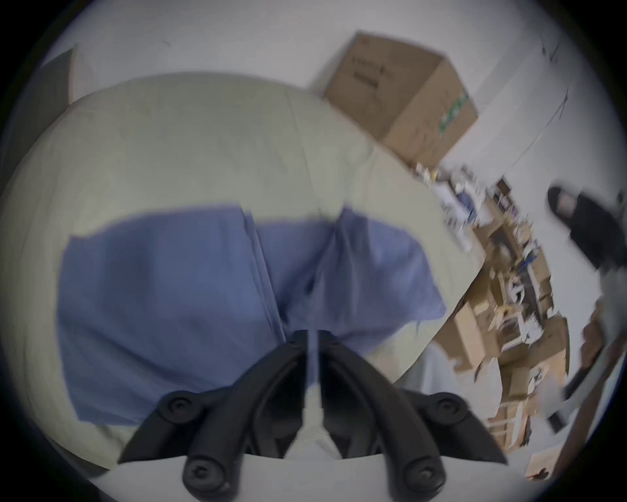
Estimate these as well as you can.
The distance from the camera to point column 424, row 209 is 480 millimeters.
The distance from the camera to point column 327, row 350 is 80 millimeters.
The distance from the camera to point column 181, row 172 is 178 millimeters.
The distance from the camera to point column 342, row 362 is 70 millimeters.
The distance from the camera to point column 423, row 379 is 180 millimeters.
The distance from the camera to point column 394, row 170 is 529 millimeters.
